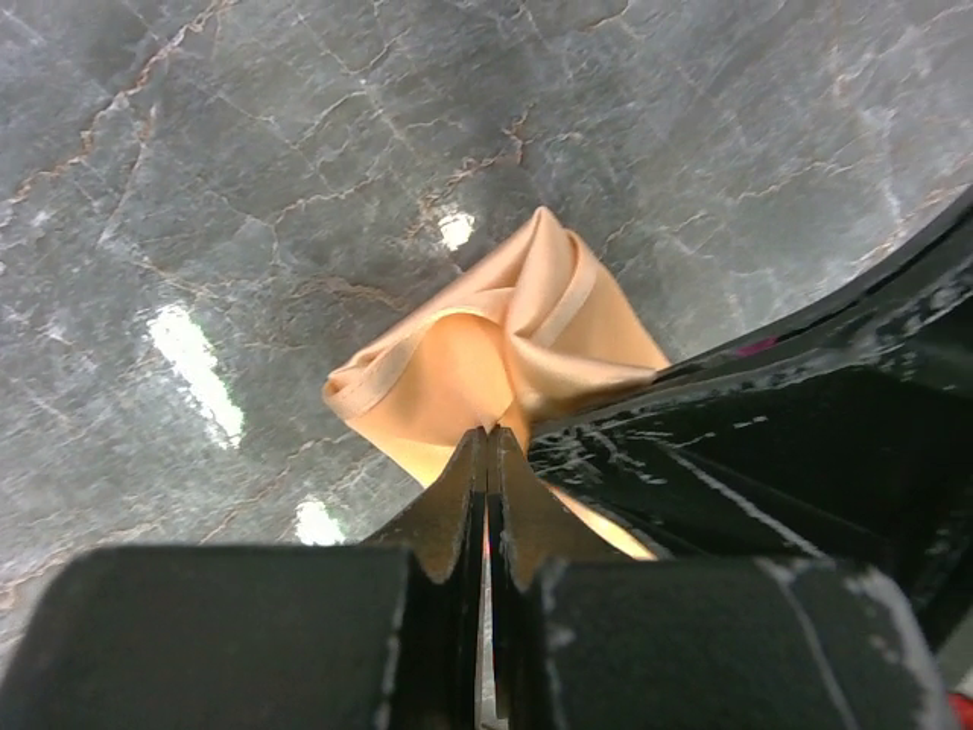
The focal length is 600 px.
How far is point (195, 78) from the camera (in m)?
0.137
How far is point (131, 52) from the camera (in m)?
0.131
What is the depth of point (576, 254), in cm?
15.5
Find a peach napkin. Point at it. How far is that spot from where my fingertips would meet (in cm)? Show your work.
Where the fingertips would meet: pixel (488, 442), depth ≈ 14.9 cm
Peach napkin: pixel (535, 335), depth ≈ 14.5 cm
Ahead = object depth − fingertip depth = 14.5 − 14.9 = -0.4 cm
Right of the fingertips ≈ 1.1 cm
Down from the fingertips ≈ -2.6 cm
Straight-line distance = √(ahead² + right² + down²) = √((-0.4)² + 1.1² + (-2.6)²) = 2.9 cm
